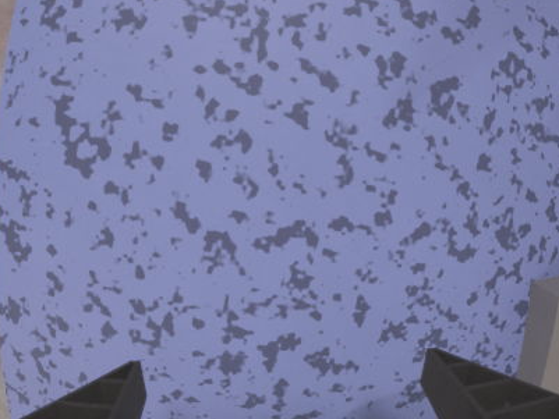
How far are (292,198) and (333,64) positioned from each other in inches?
2.44

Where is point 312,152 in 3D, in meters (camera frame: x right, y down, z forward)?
(0.015, -0.025, 0.177)

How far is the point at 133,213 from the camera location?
175mm

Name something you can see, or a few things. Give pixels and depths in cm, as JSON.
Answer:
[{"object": "block", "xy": [558, 333], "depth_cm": 17.9}]

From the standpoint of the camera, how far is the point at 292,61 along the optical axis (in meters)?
0.17

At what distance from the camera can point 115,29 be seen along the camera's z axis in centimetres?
16.0

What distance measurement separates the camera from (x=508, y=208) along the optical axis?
7.48 inches

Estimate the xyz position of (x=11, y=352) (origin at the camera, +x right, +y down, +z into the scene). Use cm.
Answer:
(-14.8, 7.8, 18.3)

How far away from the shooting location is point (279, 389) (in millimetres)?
198

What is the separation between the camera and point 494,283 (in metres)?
0.20

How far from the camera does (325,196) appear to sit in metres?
0.18

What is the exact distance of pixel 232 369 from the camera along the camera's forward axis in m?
0.19
